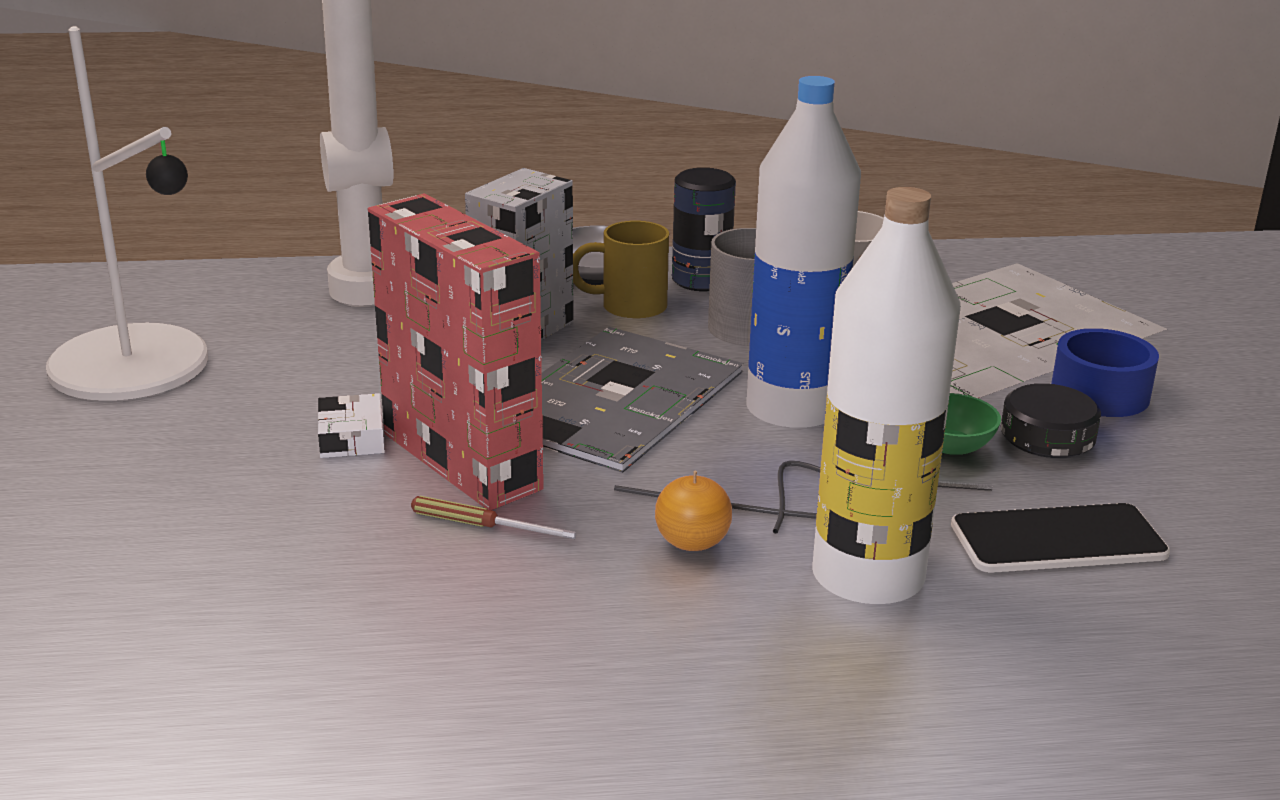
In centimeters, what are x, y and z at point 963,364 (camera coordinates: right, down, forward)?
(32.3, -3.5, 148.6)

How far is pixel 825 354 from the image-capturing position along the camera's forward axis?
1.338 m

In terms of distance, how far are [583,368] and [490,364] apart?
0.280 m

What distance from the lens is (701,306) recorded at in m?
1.599

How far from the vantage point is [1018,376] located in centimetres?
146.5

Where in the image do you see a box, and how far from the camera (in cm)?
[459,347], 119.0 cm

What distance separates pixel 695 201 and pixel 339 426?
0.486m

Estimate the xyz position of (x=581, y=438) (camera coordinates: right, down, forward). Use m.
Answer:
(-0.052, 0.034, 1.324)

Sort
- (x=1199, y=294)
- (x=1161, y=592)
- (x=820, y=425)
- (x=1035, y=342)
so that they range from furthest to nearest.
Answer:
(x=1199, y=294), (x=1035, y=342), (x=820, y=425), (x=1161, y=592)

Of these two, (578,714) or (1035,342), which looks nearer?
(578,714)

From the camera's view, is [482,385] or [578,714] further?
[482,385]

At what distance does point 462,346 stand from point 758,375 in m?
0.307

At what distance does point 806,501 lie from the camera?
1.255 meters

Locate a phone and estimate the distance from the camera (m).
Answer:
(1058,537), 1.197 m

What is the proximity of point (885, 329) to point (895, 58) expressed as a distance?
375.1 centimetres

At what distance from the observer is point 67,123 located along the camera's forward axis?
465.9 cm

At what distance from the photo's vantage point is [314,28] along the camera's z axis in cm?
538.8

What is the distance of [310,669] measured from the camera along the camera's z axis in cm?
104.8

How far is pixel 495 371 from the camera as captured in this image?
117.9 cm
